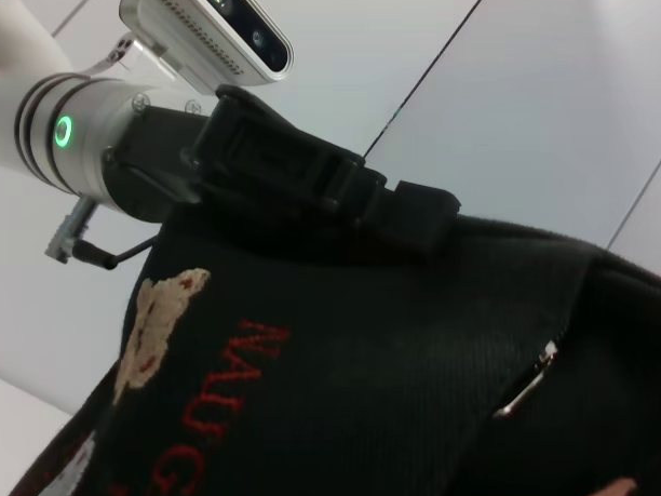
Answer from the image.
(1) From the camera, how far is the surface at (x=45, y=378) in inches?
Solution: The depth is 29.9 inches.
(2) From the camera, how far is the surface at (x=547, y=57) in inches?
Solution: I'd estimate 32.3 inches.
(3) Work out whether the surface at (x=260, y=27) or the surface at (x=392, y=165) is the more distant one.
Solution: Farther: the surface at (x=392, y=165)
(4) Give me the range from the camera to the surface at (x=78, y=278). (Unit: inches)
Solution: It's about 29.4 inches away.
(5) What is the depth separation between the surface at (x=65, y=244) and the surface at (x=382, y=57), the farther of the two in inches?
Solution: About 23.2 inches.
